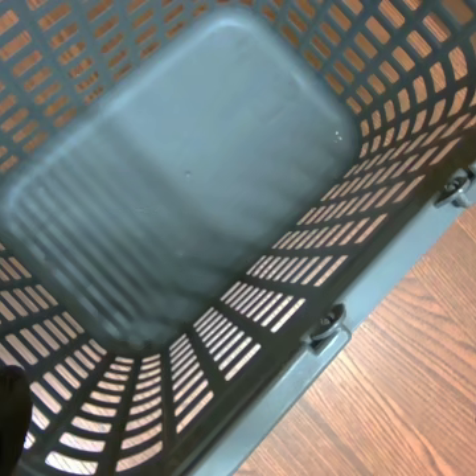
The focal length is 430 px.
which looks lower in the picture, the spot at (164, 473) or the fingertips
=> The spot at (164, 473) is lower in the picture.
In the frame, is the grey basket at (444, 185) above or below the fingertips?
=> The grey basket at (444, 185) appears above the fingertips in the frame.
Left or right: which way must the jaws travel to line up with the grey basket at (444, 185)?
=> The grey basket lies to the gripper's right.
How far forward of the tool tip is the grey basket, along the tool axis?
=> In the pointing direction, the distance still to close between the jaws and the grey basket is 14.7 centimetres.
